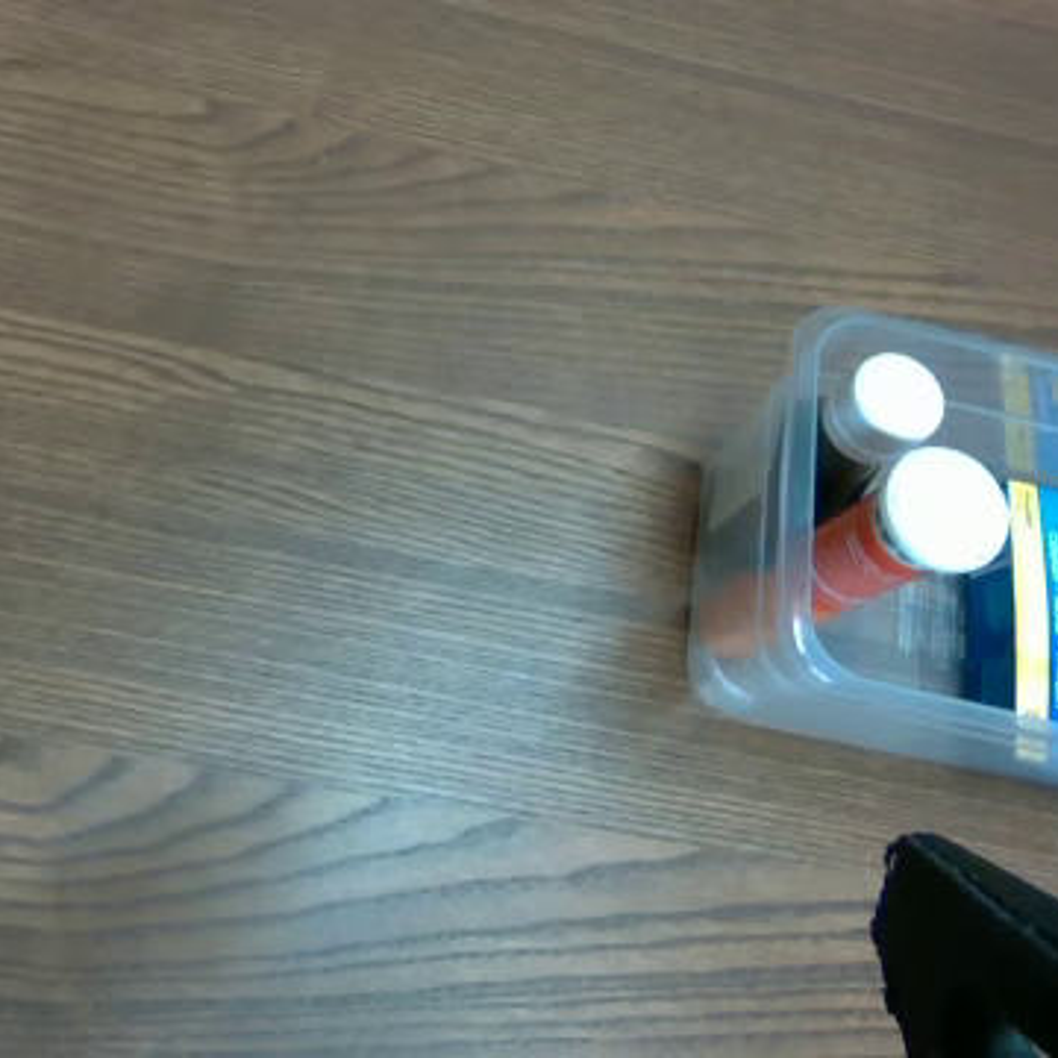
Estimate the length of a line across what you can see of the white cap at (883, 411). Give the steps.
Real size ≈ 3.6 cm
Edges: (843, 452), (928, 367)
Size in the image = √((928 − 843)² + (452 − 367)²) = 120 px
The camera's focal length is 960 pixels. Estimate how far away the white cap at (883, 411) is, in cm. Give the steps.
Depth = focal length × real size ÷ size in the image = 960 × 3.6 ÷ 120 = 28.8 cm
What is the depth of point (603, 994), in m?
0.330
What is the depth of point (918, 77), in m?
0.499
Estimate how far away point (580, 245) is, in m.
0.429
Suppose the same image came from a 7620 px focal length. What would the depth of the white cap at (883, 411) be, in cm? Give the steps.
Depth = focal length × real size ÷ size in the image = 7620 × 3.6 ÷ 120 = 228.6 cm
